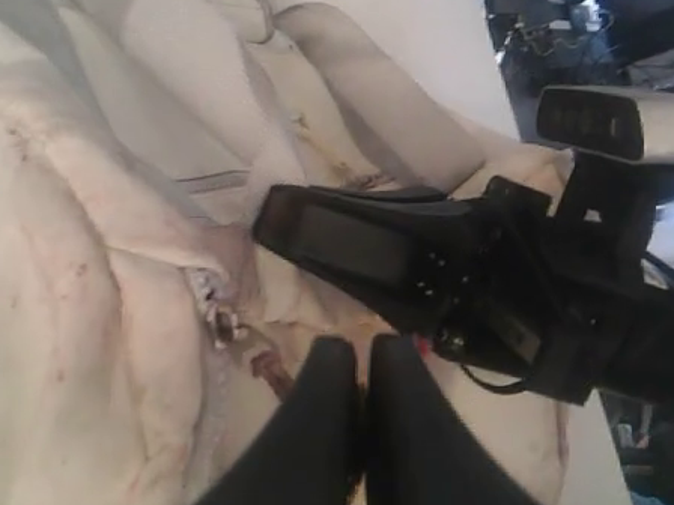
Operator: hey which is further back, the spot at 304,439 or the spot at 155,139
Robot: Of the spot at 304,439 and the spot at 155,139, the more distant from the viewpoint is the spot at 155,139.
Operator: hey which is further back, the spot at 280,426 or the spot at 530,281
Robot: Of the spot at 280,426 and the spot at 530,281, the more distant from the viewpoint is the spot at 530,281.
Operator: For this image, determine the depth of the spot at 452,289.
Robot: Seen from the camera, the spot at 452,289 lies at a depth of 24.7 cm.
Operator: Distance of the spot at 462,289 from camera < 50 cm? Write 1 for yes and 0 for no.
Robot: 1
